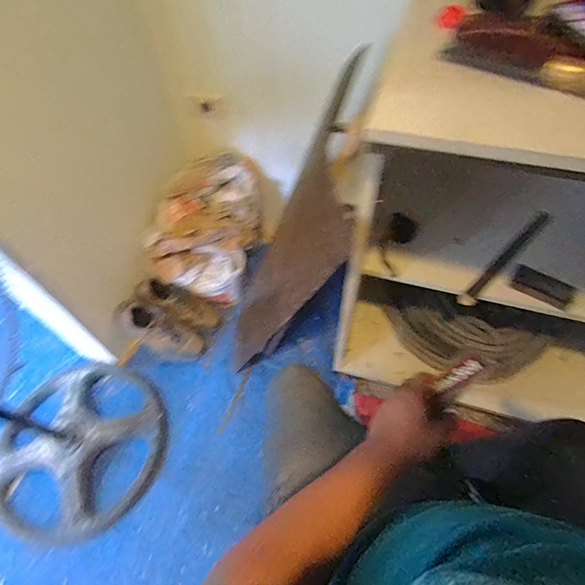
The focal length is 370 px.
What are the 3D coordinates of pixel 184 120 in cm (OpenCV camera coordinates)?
(-34.5, -54.7, 117.6)

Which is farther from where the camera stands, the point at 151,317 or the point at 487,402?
the point at 151,317

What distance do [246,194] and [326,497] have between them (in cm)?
106.4

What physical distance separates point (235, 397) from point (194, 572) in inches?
17.32

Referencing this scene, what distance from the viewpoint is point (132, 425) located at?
1068mm

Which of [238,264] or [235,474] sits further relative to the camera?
[238,264]

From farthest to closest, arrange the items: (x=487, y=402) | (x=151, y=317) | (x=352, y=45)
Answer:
(x=151, y=317) → (x=487, y=402) → (x=352, y=45)

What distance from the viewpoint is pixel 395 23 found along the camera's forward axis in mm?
797

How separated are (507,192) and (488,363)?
46.6 centimetres

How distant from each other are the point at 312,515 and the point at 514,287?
603mm

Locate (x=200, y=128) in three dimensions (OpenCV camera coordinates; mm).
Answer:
(-295, -528, 1187)

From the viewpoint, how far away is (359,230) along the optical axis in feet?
1.927

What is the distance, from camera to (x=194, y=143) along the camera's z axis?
1.215 m

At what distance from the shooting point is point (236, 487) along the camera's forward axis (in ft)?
3.312

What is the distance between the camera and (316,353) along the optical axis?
122.2 centimetres

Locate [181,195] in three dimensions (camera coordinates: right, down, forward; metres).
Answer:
(-0.362, -0.317, 1.204)

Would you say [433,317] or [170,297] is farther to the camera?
[170,297]

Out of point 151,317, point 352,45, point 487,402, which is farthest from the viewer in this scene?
point 151,317

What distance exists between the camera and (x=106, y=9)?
38.75 inches

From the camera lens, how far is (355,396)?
111.1 cm

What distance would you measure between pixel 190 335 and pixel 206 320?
0.243 ft

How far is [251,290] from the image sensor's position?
4.205 feet

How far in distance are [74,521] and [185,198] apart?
972 millimetres
